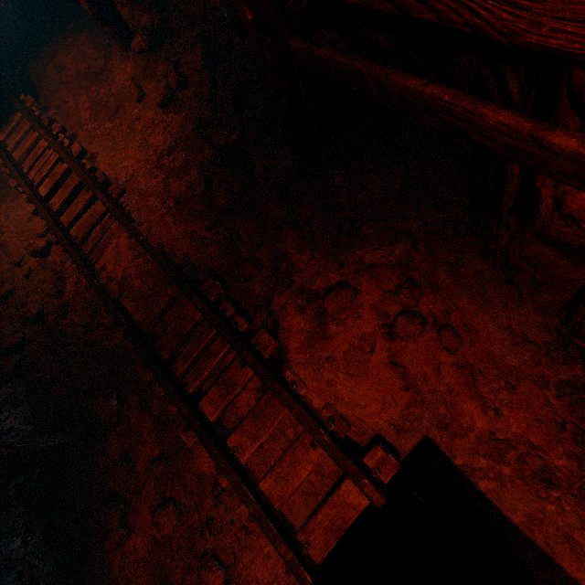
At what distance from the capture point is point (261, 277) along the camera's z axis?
2.86 m

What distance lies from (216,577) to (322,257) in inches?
102

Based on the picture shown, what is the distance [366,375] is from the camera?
7.11ft

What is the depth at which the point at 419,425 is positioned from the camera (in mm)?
2109

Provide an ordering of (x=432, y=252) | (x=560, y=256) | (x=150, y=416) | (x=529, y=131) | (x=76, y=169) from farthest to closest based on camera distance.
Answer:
(x=76, y=169) > (x=150, y=416) > (x=432, y=252) > (x=560, y=256) > (x=529, y=131)

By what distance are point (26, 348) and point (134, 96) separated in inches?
145

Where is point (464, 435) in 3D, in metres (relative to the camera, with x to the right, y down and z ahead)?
(1.16, 0.96, 1.97)

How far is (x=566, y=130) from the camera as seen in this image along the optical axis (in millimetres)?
1259

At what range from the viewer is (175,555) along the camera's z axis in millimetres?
2412

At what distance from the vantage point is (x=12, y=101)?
4848 millimetres

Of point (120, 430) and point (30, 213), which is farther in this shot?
point (30, 213)

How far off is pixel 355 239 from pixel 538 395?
1.69m

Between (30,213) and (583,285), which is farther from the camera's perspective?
(30,213)

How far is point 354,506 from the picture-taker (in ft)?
6.49

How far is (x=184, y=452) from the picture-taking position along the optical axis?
2729 millimetres

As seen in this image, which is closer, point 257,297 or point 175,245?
point 257,297

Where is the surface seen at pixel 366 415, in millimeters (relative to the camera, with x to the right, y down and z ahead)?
(559, 922, 2193)

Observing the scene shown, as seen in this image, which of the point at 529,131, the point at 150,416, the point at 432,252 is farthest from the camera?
the point at 150,416

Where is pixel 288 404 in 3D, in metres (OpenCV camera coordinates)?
(-0.03, 0.84, 2.19)

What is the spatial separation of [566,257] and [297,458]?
2.17 metres

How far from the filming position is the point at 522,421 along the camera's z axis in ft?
6.28

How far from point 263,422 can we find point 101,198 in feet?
10.5

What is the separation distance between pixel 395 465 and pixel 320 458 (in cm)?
51
